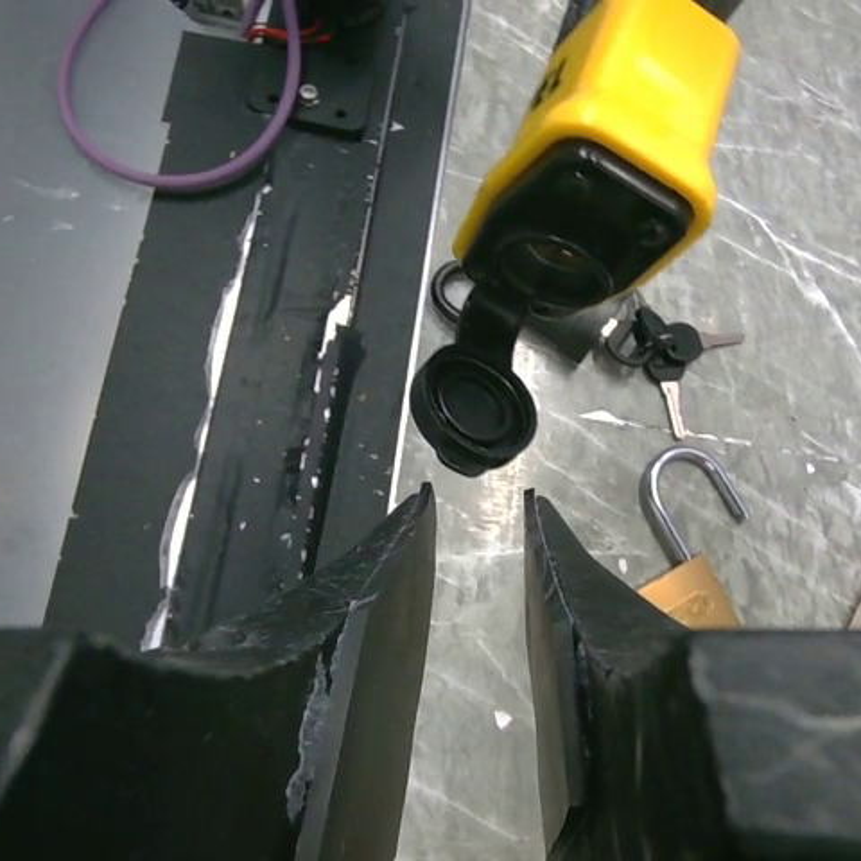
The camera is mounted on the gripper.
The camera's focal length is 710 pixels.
approach-axis distance from the gripper tips to the brass padlock seen at (693, 594) = 98 mm
the brass padlock seen at (693, 594) lateral displacement from the fingertips = 111 mm to the right
